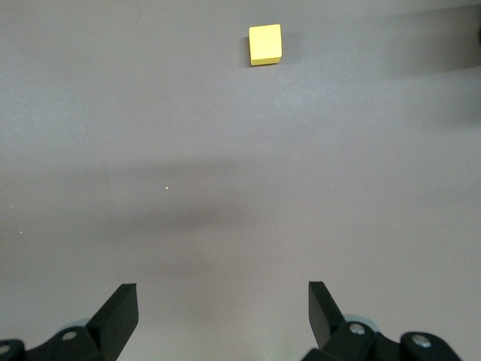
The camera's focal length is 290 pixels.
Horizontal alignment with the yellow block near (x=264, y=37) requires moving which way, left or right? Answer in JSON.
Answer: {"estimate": "right"}
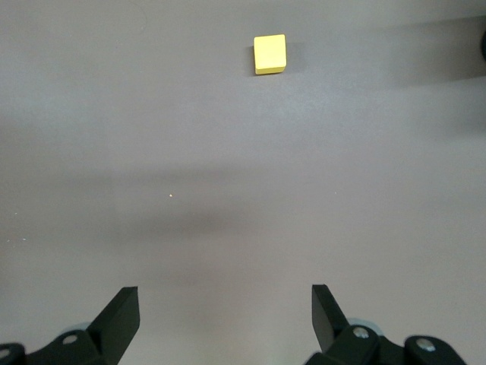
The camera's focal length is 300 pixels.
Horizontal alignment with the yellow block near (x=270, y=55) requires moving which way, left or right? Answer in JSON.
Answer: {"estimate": "right"}
